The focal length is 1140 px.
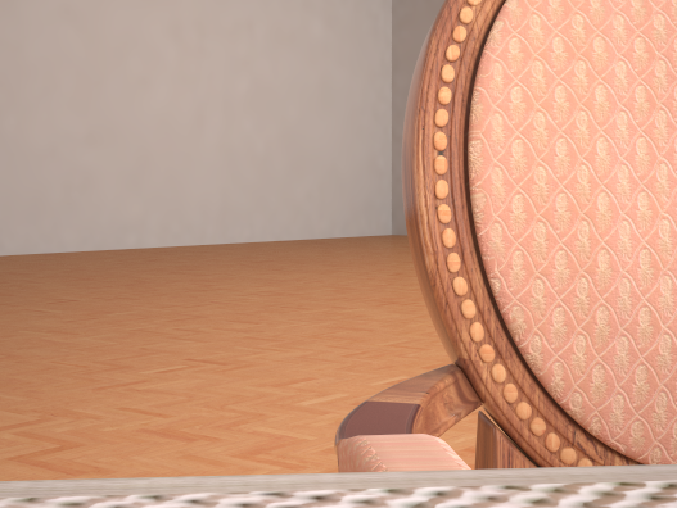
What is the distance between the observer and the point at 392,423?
1.92 feet

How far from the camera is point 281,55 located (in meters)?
15.9

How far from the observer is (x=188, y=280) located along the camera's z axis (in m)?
9.06

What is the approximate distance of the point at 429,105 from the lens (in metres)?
0.67

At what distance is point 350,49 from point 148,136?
4379 millimetres

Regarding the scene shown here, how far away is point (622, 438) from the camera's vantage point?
68cm

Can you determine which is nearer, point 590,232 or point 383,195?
point 590,232

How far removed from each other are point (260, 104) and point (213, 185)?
1.44 meters

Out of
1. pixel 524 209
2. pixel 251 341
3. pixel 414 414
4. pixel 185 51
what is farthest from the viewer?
pixel 185 51

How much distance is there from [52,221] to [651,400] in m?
12.6

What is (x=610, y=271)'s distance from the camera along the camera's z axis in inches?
26.3

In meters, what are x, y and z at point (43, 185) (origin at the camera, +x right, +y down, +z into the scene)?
(-3.32, -0.77, 12.71)

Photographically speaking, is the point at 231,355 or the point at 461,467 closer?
the point at 461,467

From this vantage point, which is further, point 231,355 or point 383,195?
point 383,195

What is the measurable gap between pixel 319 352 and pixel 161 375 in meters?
0.89

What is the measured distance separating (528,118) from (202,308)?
6343 millimetres

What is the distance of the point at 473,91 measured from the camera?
26.6 inches

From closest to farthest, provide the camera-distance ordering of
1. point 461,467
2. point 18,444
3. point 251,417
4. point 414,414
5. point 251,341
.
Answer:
point 461,467 < point 414,414 < point 18,444 < point 251,417 < point 251,341

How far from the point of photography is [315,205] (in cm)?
1658

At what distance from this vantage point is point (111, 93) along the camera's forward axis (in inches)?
529

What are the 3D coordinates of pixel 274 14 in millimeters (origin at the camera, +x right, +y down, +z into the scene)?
(-895, -3337, 15702)

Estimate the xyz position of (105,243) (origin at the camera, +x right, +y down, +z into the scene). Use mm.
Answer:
(-2760, -130, 13469)

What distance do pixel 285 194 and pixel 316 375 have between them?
38.3 feet
